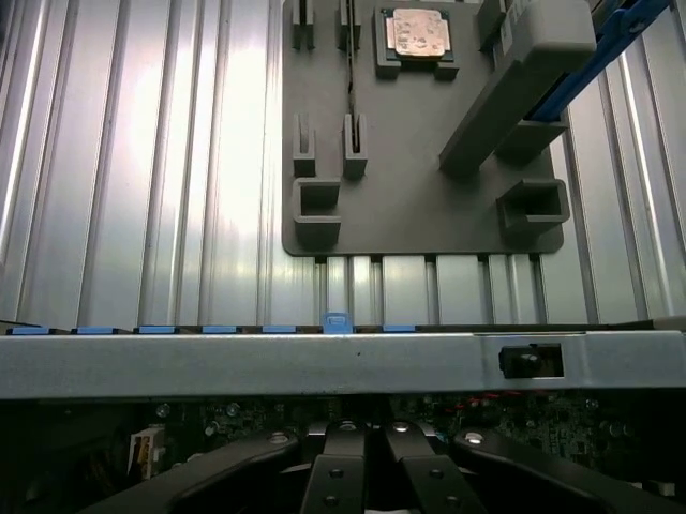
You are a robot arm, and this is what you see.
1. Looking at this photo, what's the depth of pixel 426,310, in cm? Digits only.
30.0
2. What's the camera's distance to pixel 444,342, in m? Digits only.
0.124
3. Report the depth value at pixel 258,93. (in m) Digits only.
0.332
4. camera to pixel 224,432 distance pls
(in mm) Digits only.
253
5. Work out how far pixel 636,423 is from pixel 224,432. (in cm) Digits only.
26.2
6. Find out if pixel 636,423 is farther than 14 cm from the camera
Yes.
